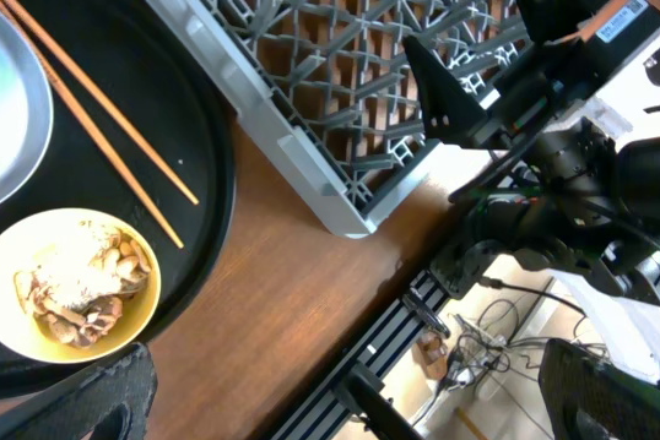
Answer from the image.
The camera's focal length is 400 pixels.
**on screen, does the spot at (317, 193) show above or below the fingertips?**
above

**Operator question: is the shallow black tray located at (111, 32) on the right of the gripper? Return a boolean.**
false

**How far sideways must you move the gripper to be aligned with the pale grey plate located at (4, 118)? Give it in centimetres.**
27.6 centimetres to the left

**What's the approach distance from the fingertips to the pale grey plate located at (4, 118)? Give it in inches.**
9.7 inches

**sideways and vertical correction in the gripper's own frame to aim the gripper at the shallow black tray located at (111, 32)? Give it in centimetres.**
20.5 centimetres to the left, 6.9 centimetres up

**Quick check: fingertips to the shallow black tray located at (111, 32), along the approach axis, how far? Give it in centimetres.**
30.2 centimetres

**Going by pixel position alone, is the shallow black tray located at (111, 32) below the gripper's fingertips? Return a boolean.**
false

